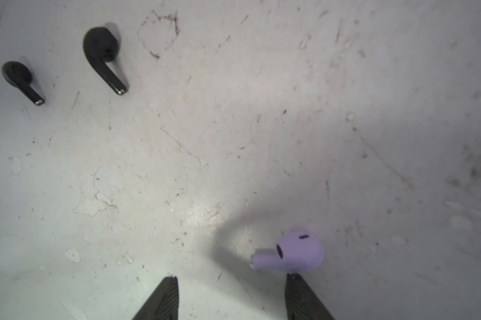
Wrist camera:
Question: The lilac earbud - up or down from the gripper's centerline in the wrist image?
Answer: up

Question: Should the end effector go left or right so it's aligned with the lilac earbud?
Answer: right

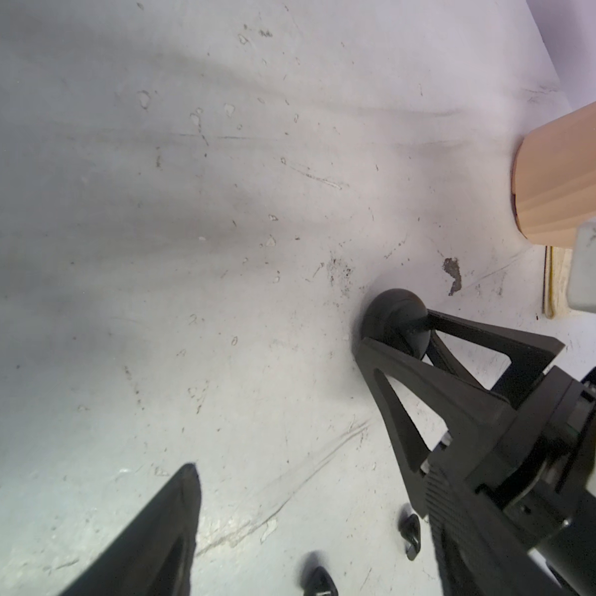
Question: Should the end effector go left or right so it's aligned with the black charging case at (393,315)?
Answer: right

